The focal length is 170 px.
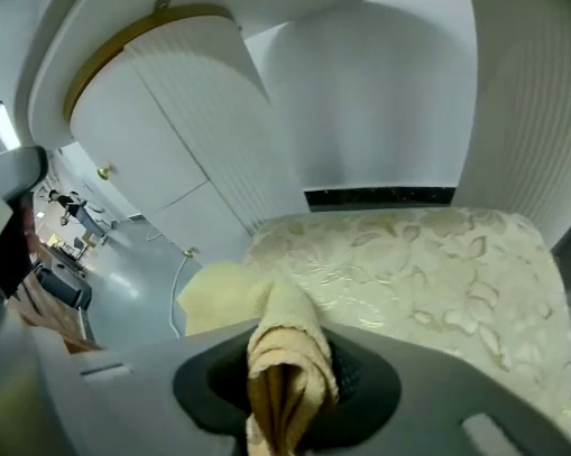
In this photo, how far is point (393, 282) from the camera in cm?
10.6

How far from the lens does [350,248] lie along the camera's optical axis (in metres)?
0.139

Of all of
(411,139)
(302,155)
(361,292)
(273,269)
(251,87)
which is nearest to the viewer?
(361,292)

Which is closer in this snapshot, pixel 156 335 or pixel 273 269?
pixel 273 269

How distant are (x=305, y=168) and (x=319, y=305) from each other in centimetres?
67.4

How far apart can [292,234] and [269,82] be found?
1.933ft

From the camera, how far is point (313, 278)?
0.133 metres

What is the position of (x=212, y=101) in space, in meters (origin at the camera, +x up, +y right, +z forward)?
(0.176, -0.101, 0.196)

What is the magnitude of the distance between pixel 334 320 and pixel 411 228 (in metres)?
0.103

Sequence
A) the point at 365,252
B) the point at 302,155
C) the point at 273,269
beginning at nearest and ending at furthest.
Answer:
the point at 365,252 → the point at 273,269 → the point at 302,155

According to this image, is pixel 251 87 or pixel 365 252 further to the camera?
pixel 251 87

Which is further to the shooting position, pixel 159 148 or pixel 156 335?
pixel 156 335

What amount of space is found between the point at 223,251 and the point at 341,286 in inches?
11.28

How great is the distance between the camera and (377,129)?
49.0cm

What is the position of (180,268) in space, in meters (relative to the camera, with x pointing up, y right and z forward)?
(-0.235, -0.630, 0.902)

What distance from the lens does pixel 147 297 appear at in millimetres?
877

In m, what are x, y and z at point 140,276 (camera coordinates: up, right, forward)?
(-0.357, -1.114, 1.043)

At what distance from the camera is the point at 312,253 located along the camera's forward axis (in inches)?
5.89

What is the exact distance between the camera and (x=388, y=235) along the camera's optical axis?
132 mm

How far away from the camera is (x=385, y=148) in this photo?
20.75 inches

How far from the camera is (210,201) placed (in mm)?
266

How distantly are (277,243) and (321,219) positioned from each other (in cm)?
5.3

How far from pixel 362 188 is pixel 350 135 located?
9.37 inches
